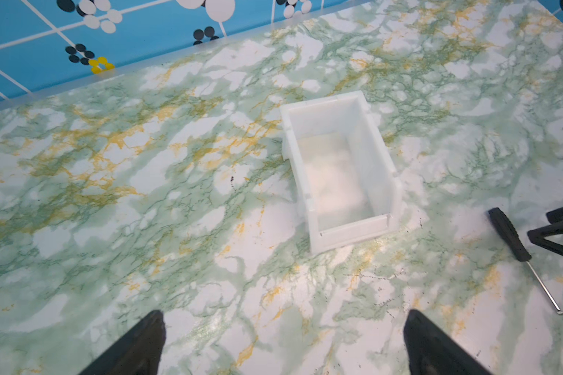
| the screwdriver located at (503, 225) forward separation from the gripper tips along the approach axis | 22 cm |
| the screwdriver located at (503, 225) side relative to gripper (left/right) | Right |
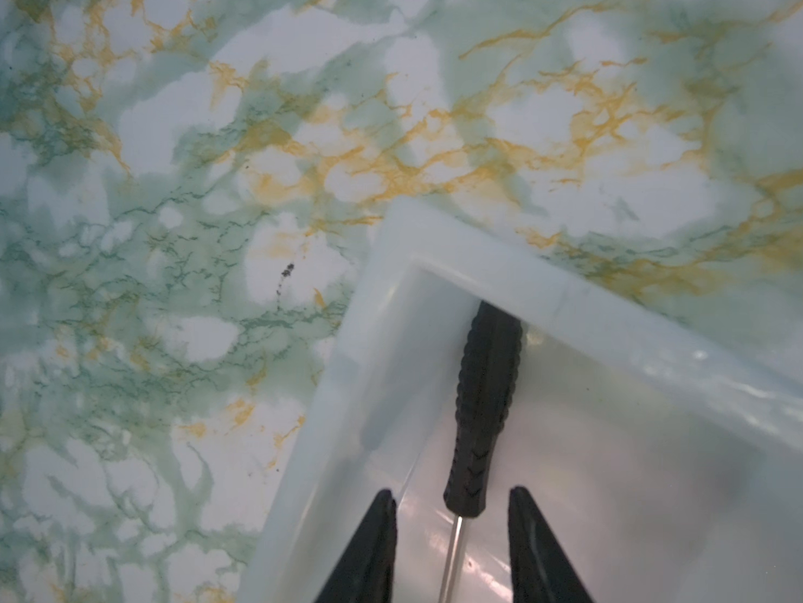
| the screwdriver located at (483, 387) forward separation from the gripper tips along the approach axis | 4 cm |
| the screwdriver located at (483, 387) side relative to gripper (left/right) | Right |
